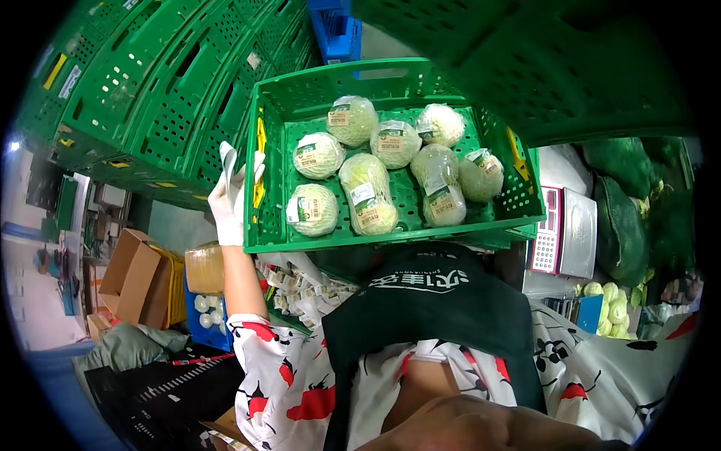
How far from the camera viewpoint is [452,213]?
468 millimetres

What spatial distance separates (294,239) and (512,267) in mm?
1297

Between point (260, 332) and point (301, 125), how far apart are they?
569mm

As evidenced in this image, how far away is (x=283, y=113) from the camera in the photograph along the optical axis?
22.87 inches

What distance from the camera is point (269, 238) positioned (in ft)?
1.678

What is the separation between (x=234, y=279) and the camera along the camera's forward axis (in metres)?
0.384

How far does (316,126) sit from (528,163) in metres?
0.566

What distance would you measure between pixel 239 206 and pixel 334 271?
3.490ft

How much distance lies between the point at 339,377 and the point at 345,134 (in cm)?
49.4

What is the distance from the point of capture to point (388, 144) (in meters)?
0.489

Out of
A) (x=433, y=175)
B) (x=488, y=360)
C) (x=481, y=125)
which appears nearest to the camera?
(x=488, y=360)

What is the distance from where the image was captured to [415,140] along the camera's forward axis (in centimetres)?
51.5

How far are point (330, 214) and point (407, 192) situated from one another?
0.215m

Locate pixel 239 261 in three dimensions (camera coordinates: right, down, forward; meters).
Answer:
(-0.222, 0.070, 0.396)

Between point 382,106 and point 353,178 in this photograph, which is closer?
point 353,178

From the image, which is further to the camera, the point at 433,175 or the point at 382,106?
the point at 382,106

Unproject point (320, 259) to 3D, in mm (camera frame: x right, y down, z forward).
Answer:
(-224, 220, 1436)

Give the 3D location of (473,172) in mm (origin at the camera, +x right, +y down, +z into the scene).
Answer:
(274, -120, 481)

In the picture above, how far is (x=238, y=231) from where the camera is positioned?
397 millimetres

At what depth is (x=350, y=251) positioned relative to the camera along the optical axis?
53.12 inches

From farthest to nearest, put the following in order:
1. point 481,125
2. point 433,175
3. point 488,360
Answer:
point 481,125
point 433,175
point 488,360

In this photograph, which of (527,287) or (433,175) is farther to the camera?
(527,287)

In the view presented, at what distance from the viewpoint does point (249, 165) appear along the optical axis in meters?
0.416
